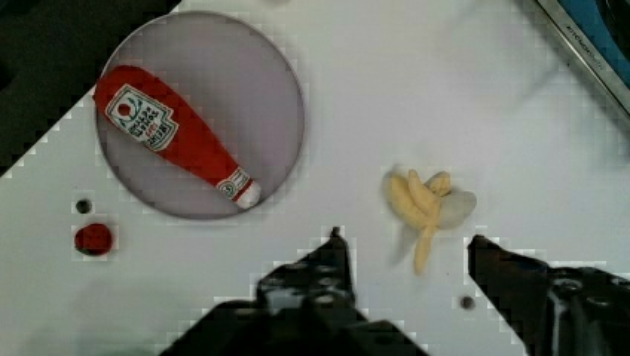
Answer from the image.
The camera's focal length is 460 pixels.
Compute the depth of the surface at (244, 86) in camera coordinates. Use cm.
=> 57.3 centimeters
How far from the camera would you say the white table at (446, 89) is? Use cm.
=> 57.7 centimeters
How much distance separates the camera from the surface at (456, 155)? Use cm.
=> 57.5 centimeters
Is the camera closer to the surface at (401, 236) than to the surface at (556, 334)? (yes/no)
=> no
